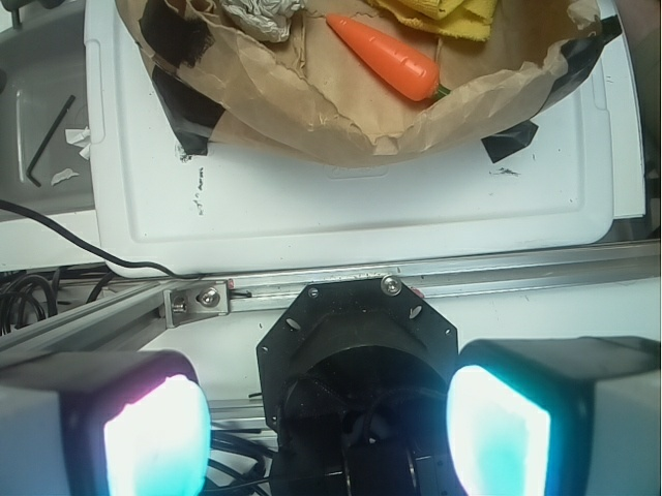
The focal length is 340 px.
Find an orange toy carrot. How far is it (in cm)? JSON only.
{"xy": [410, 71], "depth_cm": 24.7}
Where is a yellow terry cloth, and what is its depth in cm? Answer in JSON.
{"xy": [468, 21], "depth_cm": 24.6}
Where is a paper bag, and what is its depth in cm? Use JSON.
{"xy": [300, 97], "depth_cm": 14.2}
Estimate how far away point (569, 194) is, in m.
0.27
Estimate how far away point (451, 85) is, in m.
0.26
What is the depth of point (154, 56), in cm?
15.2
